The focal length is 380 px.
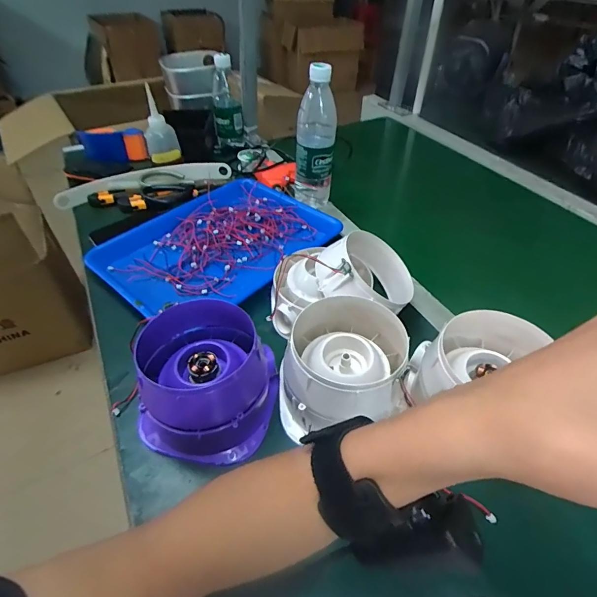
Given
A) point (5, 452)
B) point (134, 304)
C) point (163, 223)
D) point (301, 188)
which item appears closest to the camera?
point (134, 304)

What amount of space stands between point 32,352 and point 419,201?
138.9 centimetres

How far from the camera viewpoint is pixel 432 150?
110.1 cm

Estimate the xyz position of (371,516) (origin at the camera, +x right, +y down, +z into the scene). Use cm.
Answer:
(3.5, 10.6, 18.6)

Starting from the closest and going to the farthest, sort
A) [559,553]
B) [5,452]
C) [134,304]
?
[559,553] → [134,304] → [5,452]

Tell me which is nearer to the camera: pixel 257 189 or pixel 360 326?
pixel 360 326

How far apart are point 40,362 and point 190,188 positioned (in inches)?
40.84

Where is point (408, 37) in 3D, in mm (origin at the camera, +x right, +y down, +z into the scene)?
(279, -660, 974)

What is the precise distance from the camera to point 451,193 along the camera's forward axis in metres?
1.12

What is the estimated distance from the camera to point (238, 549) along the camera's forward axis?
23.8 centimetres

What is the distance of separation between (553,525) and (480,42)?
1.10m

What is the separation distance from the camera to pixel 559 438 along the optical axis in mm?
132

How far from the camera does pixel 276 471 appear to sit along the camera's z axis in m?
0.24

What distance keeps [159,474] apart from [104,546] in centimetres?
12.8

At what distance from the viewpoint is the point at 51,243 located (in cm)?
143.9

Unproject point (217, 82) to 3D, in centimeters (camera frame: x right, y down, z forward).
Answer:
(-16.7, -44.4, 79.2)

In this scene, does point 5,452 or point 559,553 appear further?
point 5,452

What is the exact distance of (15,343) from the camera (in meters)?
1.25

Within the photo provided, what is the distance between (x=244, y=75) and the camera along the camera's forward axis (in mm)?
826

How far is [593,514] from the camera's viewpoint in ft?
1.15

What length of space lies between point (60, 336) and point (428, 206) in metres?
1.30

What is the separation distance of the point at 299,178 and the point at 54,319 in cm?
102.8

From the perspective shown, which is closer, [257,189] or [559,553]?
[559,553]
